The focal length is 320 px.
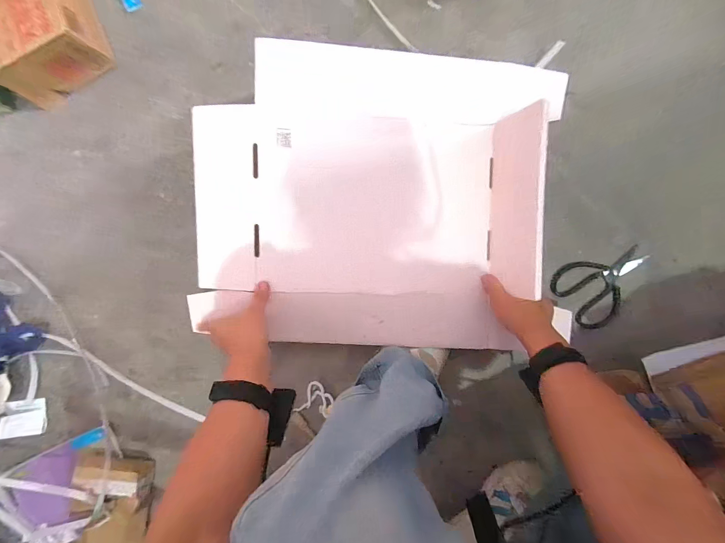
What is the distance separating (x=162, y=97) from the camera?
23.37 inches

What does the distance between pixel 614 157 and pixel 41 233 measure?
1.039 metres

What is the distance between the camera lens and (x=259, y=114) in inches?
18.10

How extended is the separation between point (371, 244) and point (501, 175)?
23.0 centimetres

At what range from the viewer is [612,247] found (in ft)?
1.728

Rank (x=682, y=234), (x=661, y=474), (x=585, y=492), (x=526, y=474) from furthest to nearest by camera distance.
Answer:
(x=682, y=234) → (x=526, y=474) → (x=585, y=492) → (x=661, y=474)

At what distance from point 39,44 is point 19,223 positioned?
323 mm

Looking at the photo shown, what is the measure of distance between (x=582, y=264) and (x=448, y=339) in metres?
0.263

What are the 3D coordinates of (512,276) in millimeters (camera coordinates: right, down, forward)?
(225, 8, 475)

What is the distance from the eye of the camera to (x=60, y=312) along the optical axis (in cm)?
62.0

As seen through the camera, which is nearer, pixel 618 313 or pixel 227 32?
pixel 618 313

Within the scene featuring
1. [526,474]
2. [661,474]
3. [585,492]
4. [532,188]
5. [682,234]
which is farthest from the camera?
[682,234]

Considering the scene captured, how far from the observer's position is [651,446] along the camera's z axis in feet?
0.865

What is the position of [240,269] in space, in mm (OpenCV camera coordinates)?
(-186, -3, 484)

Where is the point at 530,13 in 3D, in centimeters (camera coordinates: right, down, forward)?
(28.2, -43.4, 53.1)

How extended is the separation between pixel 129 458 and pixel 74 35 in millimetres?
761

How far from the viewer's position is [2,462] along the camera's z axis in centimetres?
64.1

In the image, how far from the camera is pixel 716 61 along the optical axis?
53.8 centimetres

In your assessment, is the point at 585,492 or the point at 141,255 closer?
the point at 585,492

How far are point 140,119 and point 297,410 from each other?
2.047 ft

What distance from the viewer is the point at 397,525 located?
0.199 m

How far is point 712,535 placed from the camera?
0.216m

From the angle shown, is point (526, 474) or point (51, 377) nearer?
point (526, 474)
